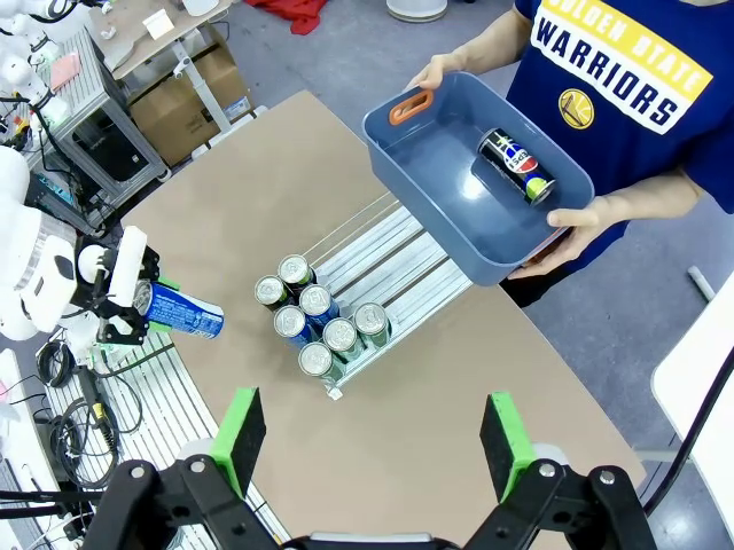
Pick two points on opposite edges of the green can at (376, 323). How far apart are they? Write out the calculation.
Physical span ≈ 4.9 cm
Endpoints: (359, 332), (388, 318)
Span in the image = √((388 − 359)² + (332 − 318)²) = 32 px
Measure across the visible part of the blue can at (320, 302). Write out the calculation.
Physical span ≈ 4.9 cm
Endpoints: (306, 314), (330, 295)
Span in the image = √((330 − 306)² + (314 − 295)²) = 31 px
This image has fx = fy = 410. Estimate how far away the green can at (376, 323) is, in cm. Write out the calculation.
Distance from the camera = focal length × physical span / span in the image = 410 × 4.9 / 32 = 62.8 cm
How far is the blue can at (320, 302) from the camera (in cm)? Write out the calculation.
Distance from the camera = focal length × physical span / span in the image = 410 × 4.9 / 31 = 64.8 cm
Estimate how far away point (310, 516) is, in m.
0.667
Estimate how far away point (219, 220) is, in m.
0.893
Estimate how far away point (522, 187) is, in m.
0.530
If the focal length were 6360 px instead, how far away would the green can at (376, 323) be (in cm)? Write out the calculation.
Distance from the camera = focal length × physical span / span in the image = 6360 × 4.9 / 32 = 973.9 cm
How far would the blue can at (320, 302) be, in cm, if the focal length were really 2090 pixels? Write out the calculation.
Distance from the camera = focal length × physical span / span in the image = 2090 × 4.9 / 31 = 330.4 cm
